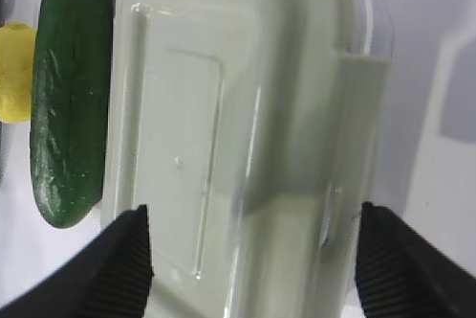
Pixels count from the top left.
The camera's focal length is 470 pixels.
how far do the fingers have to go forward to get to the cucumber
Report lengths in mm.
158

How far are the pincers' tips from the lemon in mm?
262

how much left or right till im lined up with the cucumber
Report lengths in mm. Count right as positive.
-97

